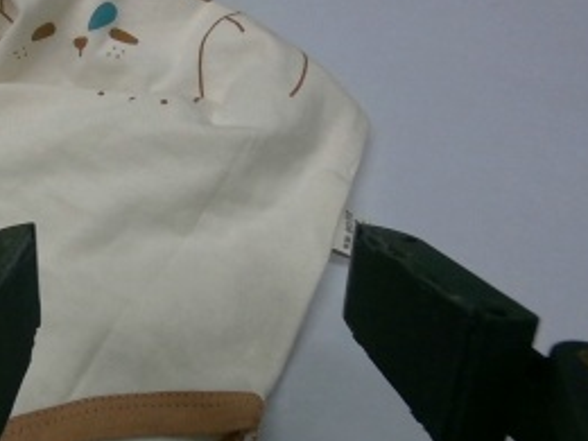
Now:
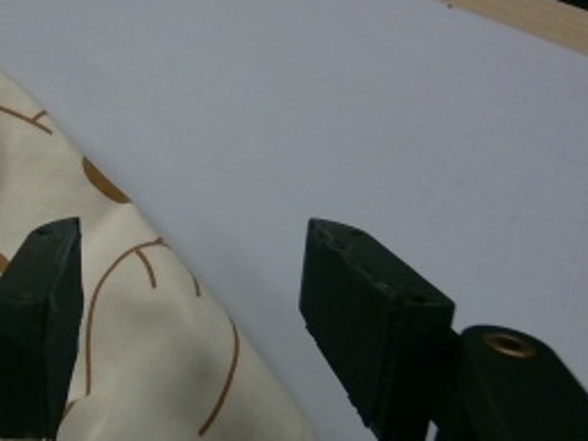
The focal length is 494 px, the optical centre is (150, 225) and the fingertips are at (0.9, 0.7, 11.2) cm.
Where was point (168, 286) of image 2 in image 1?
[252, 30]
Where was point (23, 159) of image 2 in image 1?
out of view
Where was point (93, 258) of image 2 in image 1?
[192, 32]
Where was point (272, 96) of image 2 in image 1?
out of view
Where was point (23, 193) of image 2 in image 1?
out of view
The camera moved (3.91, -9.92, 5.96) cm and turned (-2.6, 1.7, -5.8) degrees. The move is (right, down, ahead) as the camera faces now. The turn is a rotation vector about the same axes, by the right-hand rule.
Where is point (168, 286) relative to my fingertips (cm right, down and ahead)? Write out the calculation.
In image 1: (252, 30)
Lens distortion: small
With the camera's turn undone = (252, 30) rotated by (2.6, -1.7, 5.8) degrees = (259, 16)
Parallax in y = 16 − 286 = -270 px
Pixels from centre = 16 − 225 = -209 px
Depth = (focal length × move down − pixels from centre × move ahead) / parallax = (494 × (-9.92) − (-209) × 5.96) / (-270) = (-4900.48 − (-1245.64)) / (-270) = -3654.84 / (-270) = 13.5 cm
Right of the camera = (x − centre x) × depth / focal length = (168 − 150) × 13.5 / 494 = 0.5 cm
Down from the camera = (y − centre y) × depth / focal length = (286 − 225) × 13.5 / 494 = 1.7 cm
From the fingertips = (right, down, depth) − fingertips = (0.5, 1.7, 13.5) − (0.9, 0.7, 11.2) = (-0.4, 1.0, 2.3) cm
Would the fingertips close on that exact spot? no
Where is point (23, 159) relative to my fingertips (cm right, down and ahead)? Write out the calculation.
In image 1: out of view, so can't triangulate
Estimated depth ≈ 15.8 cm
Right of the camera = (x − centre x) × depth / focal length = (23 − 150) × 15.8 / 494 = -4.1 cm
Down from the camera = (y − centre y) × depth / focal length = (159 − 225) × 15.8 / 494 = -2.1 cm
From the fingertips = (right, down, depth) − fingertips = (-4.1, -2.1, 15.8) − (0.9, 0.7, 11.2) = (-5.0, -2.8, 4.6) cm
Would the fingertips close on that exact spot? no
